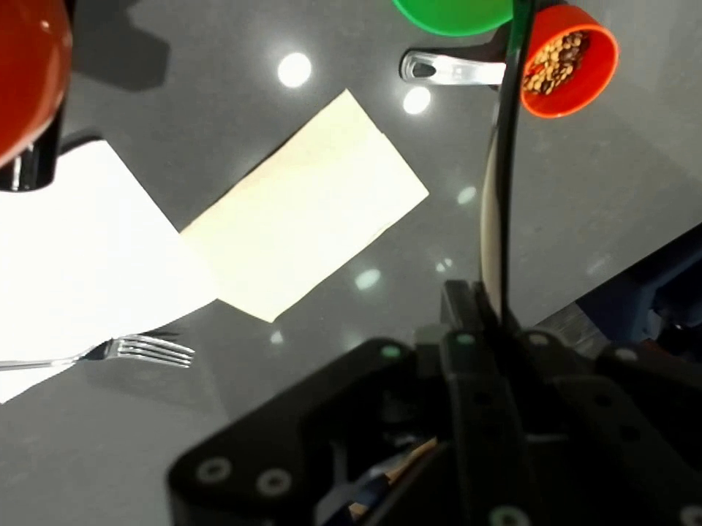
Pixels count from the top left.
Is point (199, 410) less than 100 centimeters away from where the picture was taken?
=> Yes.
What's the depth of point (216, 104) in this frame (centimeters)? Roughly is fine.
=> 28 centimeters.
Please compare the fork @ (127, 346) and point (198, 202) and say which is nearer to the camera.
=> Point (198, 202).
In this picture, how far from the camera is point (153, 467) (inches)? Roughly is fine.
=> 21 inches.
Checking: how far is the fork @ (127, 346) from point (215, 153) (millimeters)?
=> 166 millimeters.
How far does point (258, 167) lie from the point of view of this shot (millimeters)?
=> 320 millimeters.
